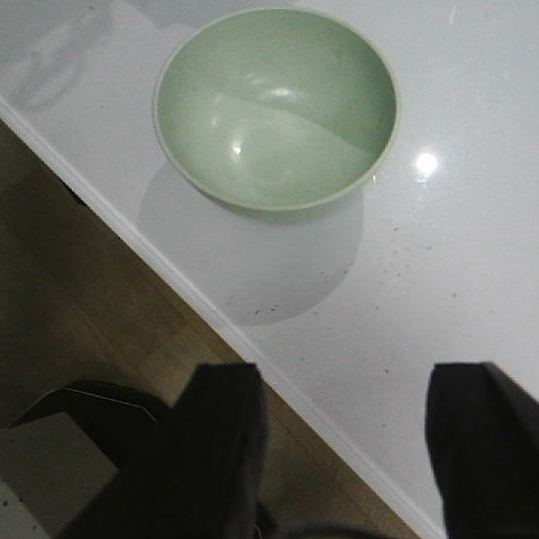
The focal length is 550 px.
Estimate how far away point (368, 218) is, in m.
0.348
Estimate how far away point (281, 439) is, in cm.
101.2
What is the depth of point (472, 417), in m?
0.094
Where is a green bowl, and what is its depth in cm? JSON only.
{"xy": [275, 107], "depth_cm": 35.2}
